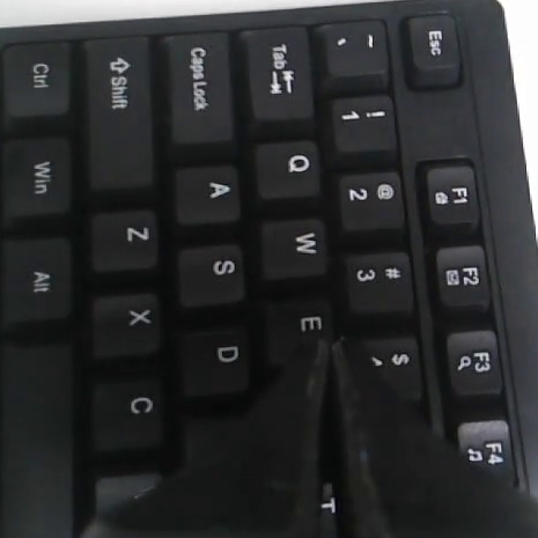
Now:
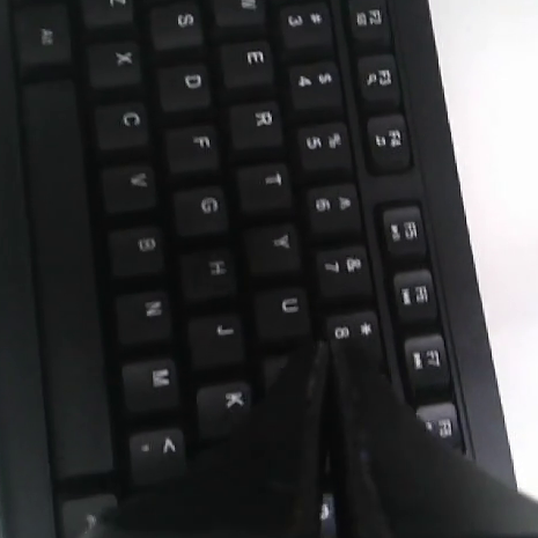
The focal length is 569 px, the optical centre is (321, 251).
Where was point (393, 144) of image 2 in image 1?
[492, 464]
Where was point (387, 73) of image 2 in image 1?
[485, 361]
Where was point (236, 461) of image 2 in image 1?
on the gripper
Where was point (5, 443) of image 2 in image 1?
out of view
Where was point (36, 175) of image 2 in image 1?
[10, 480]
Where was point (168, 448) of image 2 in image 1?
out of view
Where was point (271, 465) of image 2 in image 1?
on the gripper
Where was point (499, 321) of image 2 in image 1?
out of view
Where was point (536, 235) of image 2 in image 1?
out of view
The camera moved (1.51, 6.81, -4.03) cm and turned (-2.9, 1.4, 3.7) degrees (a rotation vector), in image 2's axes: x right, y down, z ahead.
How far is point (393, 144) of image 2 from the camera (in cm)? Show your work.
Same point in image 1: (492, 464)
Lens distortion: small
Corrected for the turn = (492, 464) rotated by (2.9, -1.4, -3.7) degrees = (486, 420)
Disparity in y = 420 - 144 = 276 px
Pixels from centre = 420 - 251 = 169 px
Depth = (focal length · move down - pixels from centre · move ahead) / disparity = (569 · 6.81 - 169 · (-4.03)) / 276 = (3874.89 - (-681.07)) / 276 = 4555.96 / 276 = 16.5 cm
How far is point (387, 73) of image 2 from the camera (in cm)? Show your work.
Same point in image 1: (485, 361)
Lens distortion: small
Corrected for the turn = (485, 361) rotated by (2.9, -1.4, -3.7) degrees = (475, 321)
Disparity in y = 321 - 73 = 248 px
Pixels from centre = 321 - 251 = 70 px
Depth = (focal length · move down - pixels from centre · move ahead) / disparity = (569 · 6.81 - 70 · (-4.03)) / 248 = (3874.89 - (-282.1)) / 248 = 4156.99 / 248 = 16.8 cm
